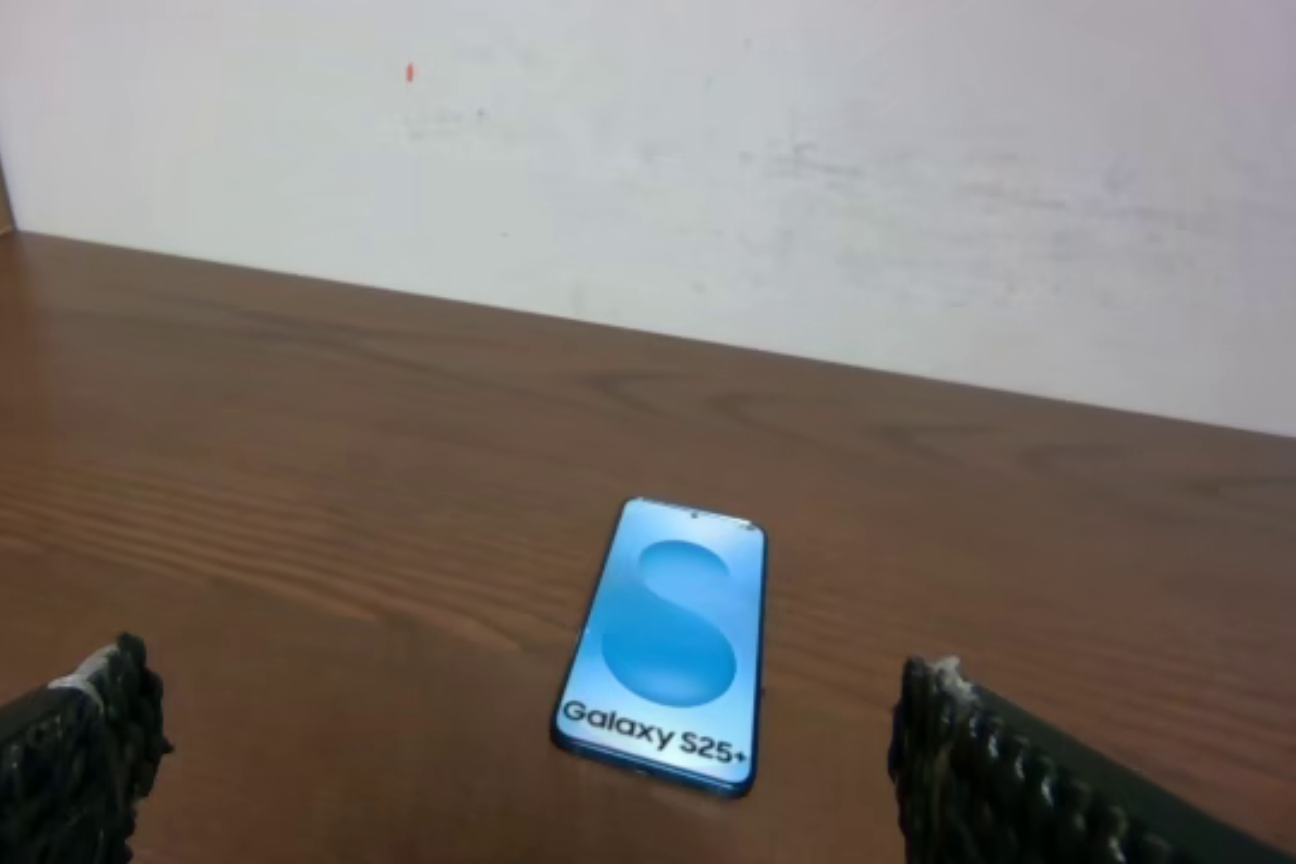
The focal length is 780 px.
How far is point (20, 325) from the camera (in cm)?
52.7
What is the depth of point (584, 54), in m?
0.523
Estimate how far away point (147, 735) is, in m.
0.097
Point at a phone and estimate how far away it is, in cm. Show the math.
Location: (663, 675)
Edges: (589, 616), (762, 666)
Size in the image = sqrt((762 - 589)^2 + (666 - 616)^2) = 180 px
Actual size: about 7.3 cm
Distance from the camera = focal length * actual size / size in the image = 780 * 7.3 / 180 = 31.6 cm
